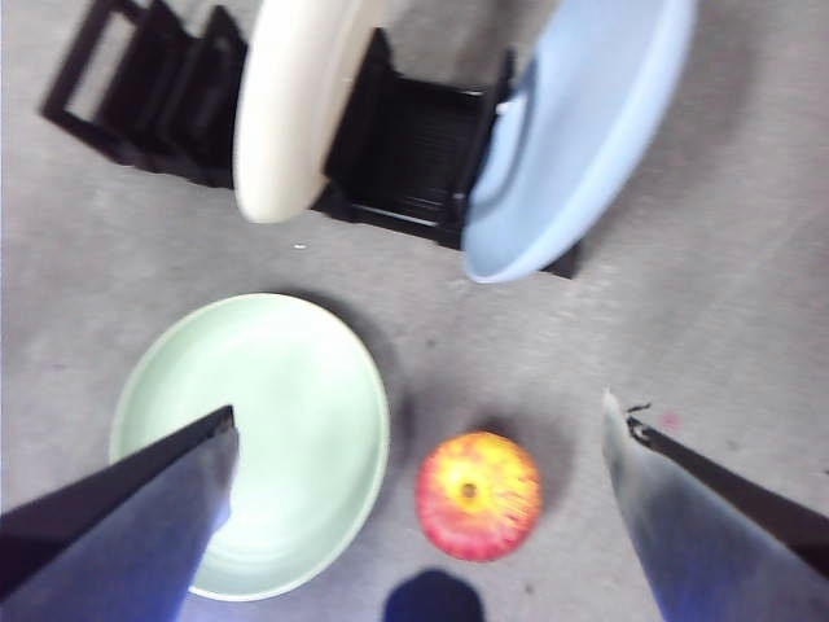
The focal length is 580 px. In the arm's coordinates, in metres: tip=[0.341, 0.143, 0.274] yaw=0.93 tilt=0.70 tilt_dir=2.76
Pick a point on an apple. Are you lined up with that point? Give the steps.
Apple: at (478, 495)
Where the gripper would land if it went straight down: (494, 461)
Gap right in the image ≈ -0.010 m
Gap up in the image ≈ -0.017 m
Image right, in the arm's axes = (cos(yaw), sin(yaw)) = (cos(0.93), sin(0.93)) = (0.598, 0.802)
Image up, in the arm's axes = (-sin(yaw), cos(yaw)) = (-0.802, 0.598)
Move = gap right × image right + gap up × image up = -0.010 × (0.598, 0.802) + (-0.017) × (-0.802, 0.598) = (0.008, -0.018) m
New position = tip + move = (0.341, 0.143) + (0.008, -0.018) = (0.349, 0.125) m
Distance to move = √(0.008² + (-0.018)²) = 0.01970 m
Lined up (within 0.02 m)? 0.01970 < 0.02, so yes
